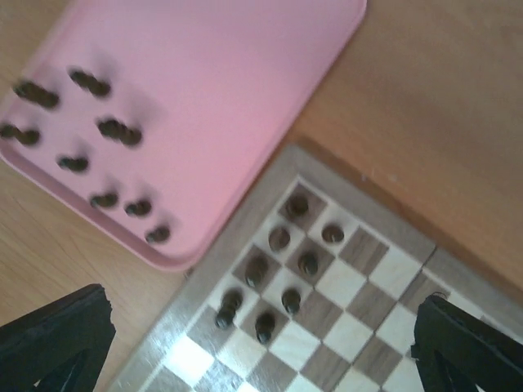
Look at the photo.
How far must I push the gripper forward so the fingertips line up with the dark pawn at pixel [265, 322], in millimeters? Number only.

105

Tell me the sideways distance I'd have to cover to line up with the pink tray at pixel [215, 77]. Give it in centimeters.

left by 4.7

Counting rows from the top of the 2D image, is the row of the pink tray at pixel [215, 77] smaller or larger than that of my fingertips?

smaller

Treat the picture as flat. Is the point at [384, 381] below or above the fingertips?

below

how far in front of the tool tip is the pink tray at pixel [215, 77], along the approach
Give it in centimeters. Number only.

23.1

